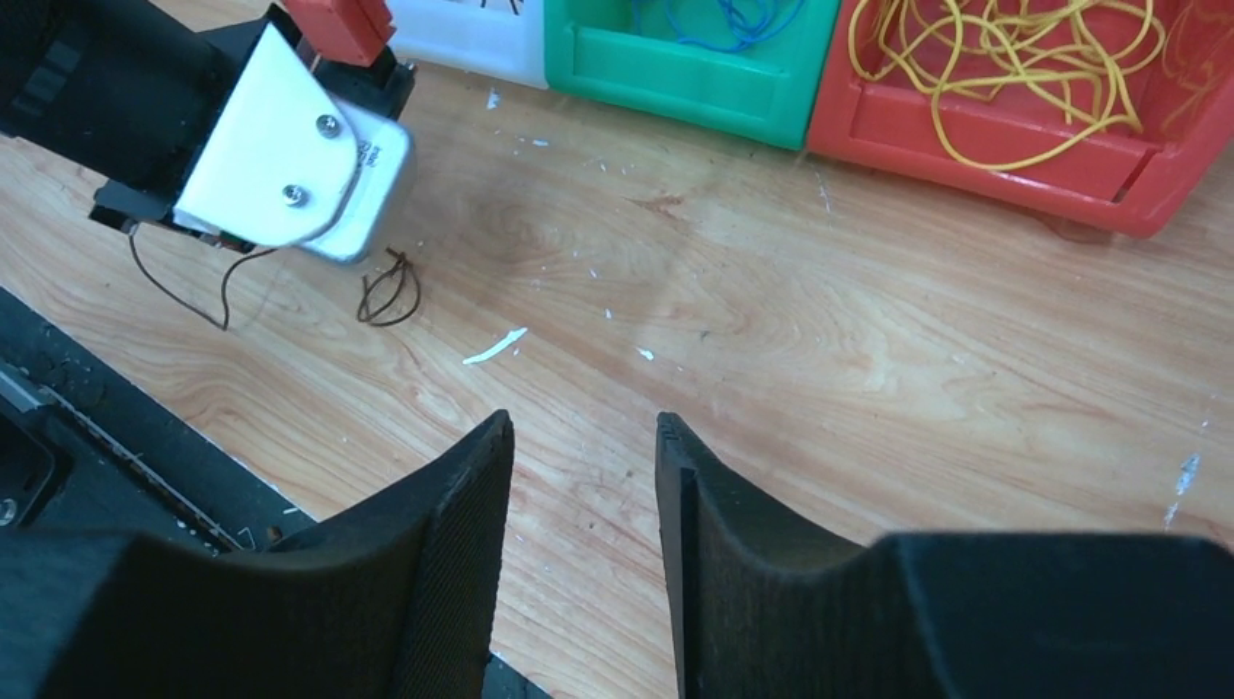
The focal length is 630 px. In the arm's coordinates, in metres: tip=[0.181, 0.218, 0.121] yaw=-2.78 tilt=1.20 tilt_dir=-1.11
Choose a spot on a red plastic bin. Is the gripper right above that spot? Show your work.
Red plastic bin: pixel (1116, 185)
Going straight down, the gripper lands at: (669, 479)
Gap right in the image ≈ 0.158 m
Gap up in the image ≈ 0.085 m
Image right, in the arm's axes = (cos(yaw), sin(yaw)) = (cos(-2.78), sin(-2.78)) = (-0.935, -0.354)
Image up, in the arm's axes = (-sin(yaw), cos(yaw)) = (0.354, -0.935)
Move = gap right × image right + gap up × image up = 0.158 × (-0.935, -0.354) + 0.085 × (0.354, -0.935) = (-0.118, -0.135) m
New position = tip + move = (0.181, 0.218) + (-0.118, -0.135) = (0.063, 0.083) m
Length of the move = √((-0.118)² + (-0.135)²) = 0.179 m
Lined up (within 0.02 m)? 0.179 ≥ 0.02, so no
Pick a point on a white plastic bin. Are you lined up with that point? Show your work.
White plastic bin: pixel (482, 40)
Going straight down, the gripper lands at: (669, 479)
Gap right in the image ≈ -0.074 m
Gap up in the image ≈ 0.199 m
Image right, in the arm's axes = (cos(yaw), sin(yaw)) = (cos(-2.78), sin(-2.78)) = (-0.935, -0.354)
Image up, in the arm's axes = (-sin(yaw), cos(yaw)) = (0.354, -0.935)
Move = gap right × image right + gap up × image up = -0.074 × (-0.935, -0.354) + 0.199 × (0.354, -0.935) = (0.140, -0.160) m
New position = tip + move = (0.181, 0.218) + (0.140, -0.160) = (0.321, 0.058) m
Length of the move = √(0.140² + (-0.160)²) = 0.213 m
Lined up (within 0.02 m)? 0.213 ≥ 0.02, so no
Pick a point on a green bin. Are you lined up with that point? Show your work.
Green bin: pixel (619, 61)
Going straight down, the gripper lands at: (669, 479)
Gap right in the image ≈ -0.008 m
Gap up in the image ≈ 0.169 m
Image right, in the arm's axes = (cos(yaw), sin(yaw)) = (cos(-2.78), sin(-2.78)) = (-0.935, -0.354)
Image up, in the arm's axes = (-sin(yaw), cos(yaw)) = (0.354, -0.935)
Move = gap right × image right + gap up × image up = -0.008 × (-0.935, -0.354) + 0.169 × (0.354, -0.935) = (0.067, -0.155) m
New position = tip + move = (0.181, 0.218) + (0.067, -0.155) = (0.248, 0.063) m
Length of the move = √(0.067² + (-0.155)²) = 0.169 m
Lined up (within 0.02 m)? 0.169 ≥ 0.02, so no
